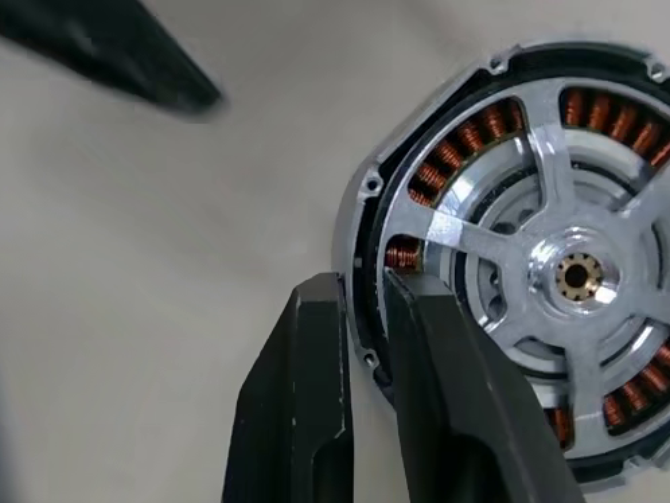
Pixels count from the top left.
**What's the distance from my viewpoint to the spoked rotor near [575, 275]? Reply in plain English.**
The distance from the camera to the spoked rotor near [575, 275] is 107 millimeters.

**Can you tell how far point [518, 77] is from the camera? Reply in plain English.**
Seen from the camera, point [518, 77] lies at a depth of 106 millimeters.

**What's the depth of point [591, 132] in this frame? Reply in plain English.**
Point [591, 132] sits 106 millimeters from the camera.

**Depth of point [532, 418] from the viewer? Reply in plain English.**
Measured from the camera, point [532, 418] is 65 millimeters away.

